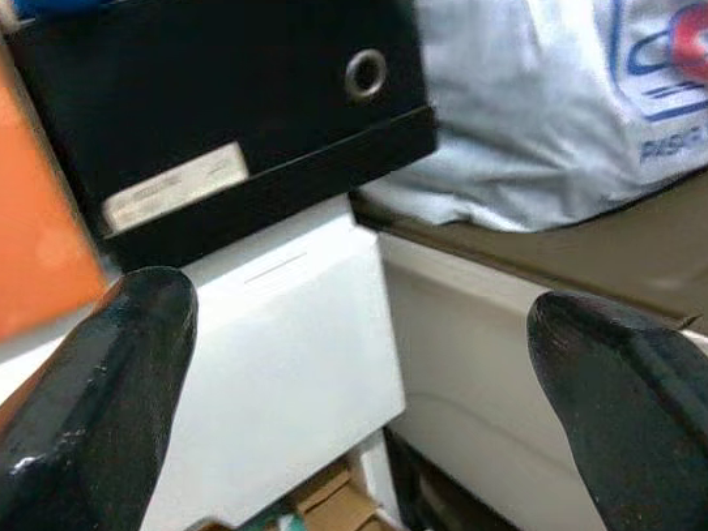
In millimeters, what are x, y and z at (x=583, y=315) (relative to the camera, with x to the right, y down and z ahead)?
(36, 8, 86)

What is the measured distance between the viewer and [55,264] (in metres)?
0.245

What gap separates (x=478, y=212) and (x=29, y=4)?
0.295 meters

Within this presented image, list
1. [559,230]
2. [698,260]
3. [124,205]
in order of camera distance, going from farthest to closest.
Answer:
[559,230], [698,260], [124,205]

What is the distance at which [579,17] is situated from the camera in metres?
0.340

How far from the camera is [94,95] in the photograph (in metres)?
0.226

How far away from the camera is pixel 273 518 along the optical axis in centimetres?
42.9

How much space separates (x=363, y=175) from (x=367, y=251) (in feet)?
0.154

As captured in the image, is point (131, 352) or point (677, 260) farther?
point (677, 260)

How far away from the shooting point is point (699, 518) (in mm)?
62

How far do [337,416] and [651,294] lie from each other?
0.683 ft

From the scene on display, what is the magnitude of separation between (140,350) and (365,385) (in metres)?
0.314

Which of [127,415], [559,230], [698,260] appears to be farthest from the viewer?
[559,230]

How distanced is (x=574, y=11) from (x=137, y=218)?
292 mm

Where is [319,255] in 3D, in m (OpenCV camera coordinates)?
(-0.021, -0.006, 0.320)

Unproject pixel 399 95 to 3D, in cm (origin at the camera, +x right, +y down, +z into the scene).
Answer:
(2.6, -9.9, 31.4)

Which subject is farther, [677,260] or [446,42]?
[446,42]

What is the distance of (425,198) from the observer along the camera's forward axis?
411 millimetres

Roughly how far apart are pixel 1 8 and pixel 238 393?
22.0 centimetres

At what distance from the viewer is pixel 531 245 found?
1.156 feet

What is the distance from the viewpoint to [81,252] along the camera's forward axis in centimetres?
25.0

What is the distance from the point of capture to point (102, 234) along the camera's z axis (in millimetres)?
248

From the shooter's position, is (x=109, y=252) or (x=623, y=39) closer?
(x=109, y=252)
